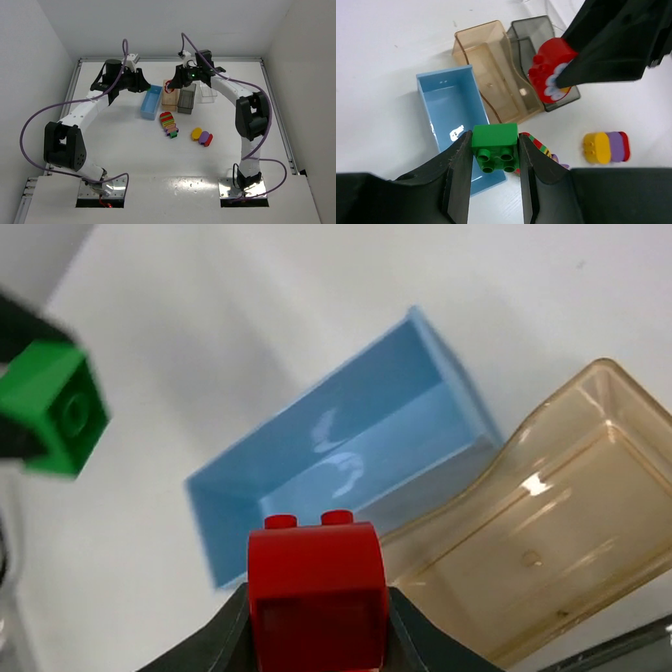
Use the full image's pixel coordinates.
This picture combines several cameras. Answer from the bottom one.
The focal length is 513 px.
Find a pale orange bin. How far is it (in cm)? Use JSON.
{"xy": [582, 502], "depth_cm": 25.7}
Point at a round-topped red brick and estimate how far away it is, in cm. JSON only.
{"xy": [318, 599], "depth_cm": 11.4}
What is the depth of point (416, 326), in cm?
23.5
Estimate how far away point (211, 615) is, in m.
0.381
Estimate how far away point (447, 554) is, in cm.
29.0
